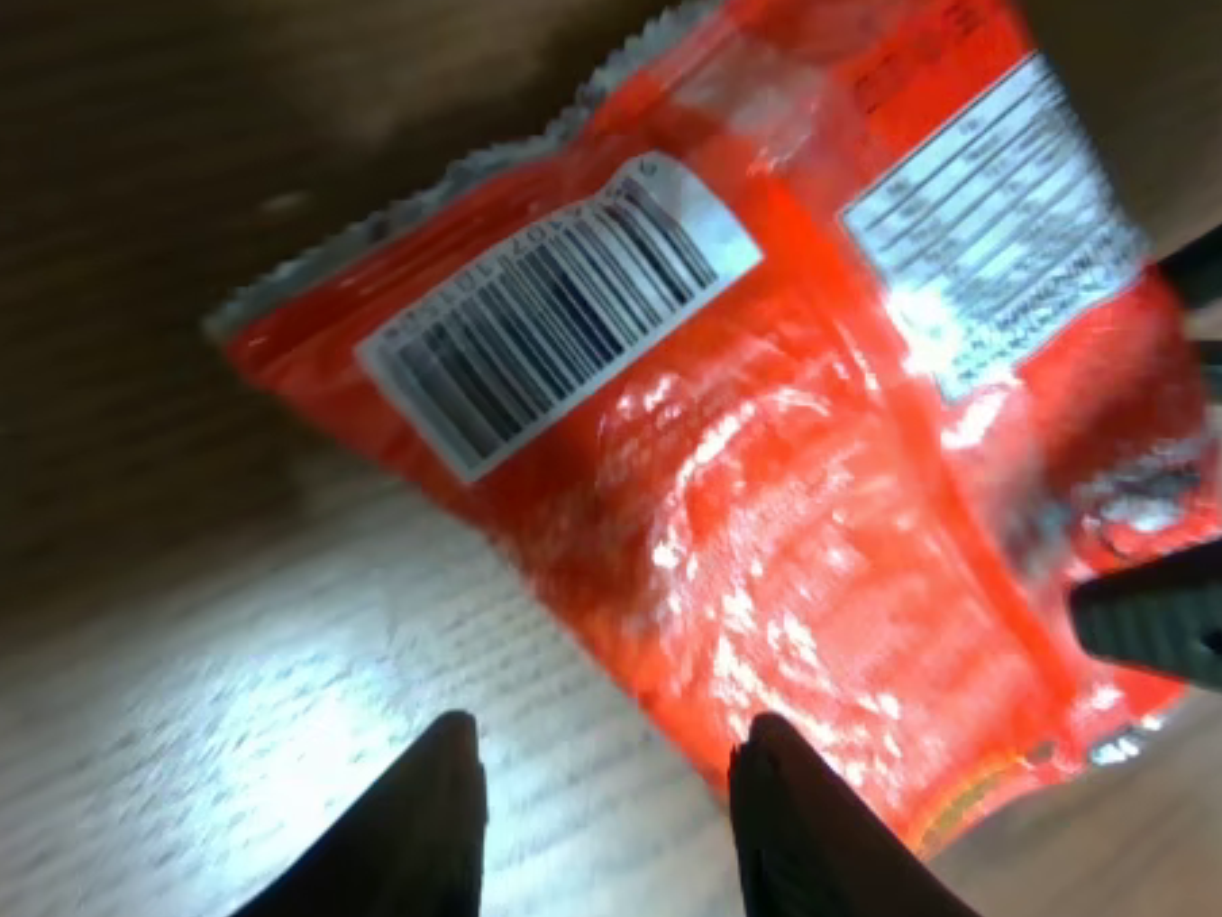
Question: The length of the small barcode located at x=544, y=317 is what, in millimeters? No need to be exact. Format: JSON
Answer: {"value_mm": 43}

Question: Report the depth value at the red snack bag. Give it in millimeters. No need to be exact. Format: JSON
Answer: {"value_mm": 108}

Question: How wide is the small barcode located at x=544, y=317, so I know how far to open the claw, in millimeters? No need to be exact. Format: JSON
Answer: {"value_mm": 20}

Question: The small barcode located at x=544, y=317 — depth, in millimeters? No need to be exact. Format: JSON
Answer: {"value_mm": 101}

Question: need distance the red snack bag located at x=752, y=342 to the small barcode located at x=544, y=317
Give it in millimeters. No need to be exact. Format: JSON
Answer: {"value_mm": 26}

